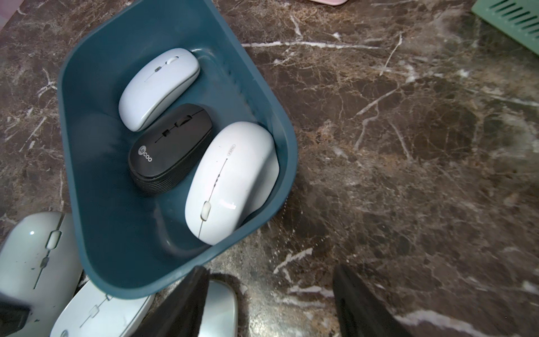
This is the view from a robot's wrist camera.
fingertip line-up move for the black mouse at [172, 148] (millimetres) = left: 92, up: 24
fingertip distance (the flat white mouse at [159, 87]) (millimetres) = 214
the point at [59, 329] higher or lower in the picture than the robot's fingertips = lower
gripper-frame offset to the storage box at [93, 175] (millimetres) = left: 151, up: 11, forward: 79
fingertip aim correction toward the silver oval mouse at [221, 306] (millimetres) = left: 36, down: 67
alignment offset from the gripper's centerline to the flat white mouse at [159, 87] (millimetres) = left: 122, up: 70
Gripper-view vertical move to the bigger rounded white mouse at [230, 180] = up
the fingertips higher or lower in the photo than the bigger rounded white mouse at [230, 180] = lower
